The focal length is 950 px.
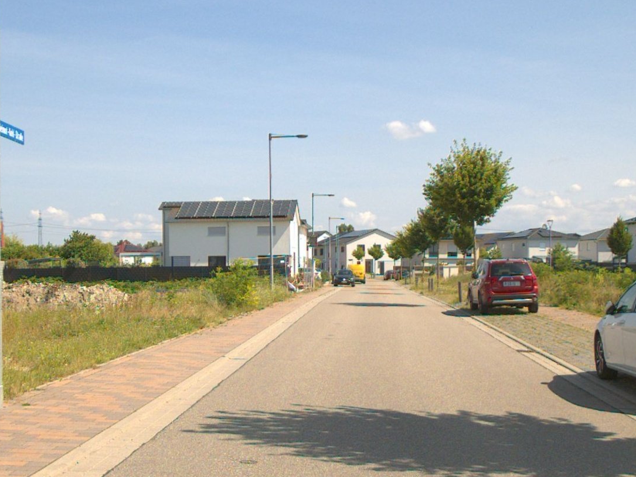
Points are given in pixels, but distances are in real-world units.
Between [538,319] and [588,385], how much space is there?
1396cm

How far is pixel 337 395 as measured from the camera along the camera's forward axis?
11.6 meters

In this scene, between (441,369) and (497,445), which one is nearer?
(497,445)

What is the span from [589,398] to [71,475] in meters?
7.17

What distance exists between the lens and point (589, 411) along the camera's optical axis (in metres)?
10.8

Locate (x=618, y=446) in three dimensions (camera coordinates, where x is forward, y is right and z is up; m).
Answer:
(8.73, 2.69, -1.79)

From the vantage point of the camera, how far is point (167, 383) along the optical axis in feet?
39.4

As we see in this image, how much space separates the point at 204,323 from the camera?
2324cm

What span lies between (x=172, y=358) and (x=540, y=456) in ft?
27.5

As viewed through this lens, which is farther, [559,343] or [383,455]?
[559,343]

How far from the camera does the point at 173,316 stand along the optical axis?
24765 millimetres

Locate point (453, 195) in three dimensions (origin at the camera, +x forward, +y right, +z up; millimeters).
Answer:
(36621, 5125, 1547)

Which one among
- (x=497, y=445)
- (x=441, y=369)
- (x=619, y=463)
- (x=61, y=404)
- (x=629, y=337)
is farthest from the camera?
(x=441, y=369)

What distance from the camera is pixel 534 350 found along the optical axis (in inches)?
733

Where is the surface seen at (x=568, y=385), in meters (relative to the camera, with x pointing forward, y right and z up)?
(13.13, 3.38, -1.90)

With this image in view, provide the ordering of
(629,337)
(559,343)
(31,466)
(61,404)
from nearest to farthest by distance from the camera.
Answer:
(31,466) → (61,404) → (629,337) → (559,343)

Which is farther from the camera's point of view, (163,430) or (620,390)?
(620,390)

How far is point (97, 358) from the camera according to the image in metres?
14.4

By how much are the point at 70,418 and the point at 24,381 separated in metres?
2.57

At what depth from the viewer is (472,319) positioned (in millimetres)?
28420

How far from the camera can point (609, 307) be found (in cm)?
1315

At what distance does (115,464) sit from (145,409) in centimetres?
261

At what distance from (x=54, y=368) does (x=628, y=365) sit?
7587mm
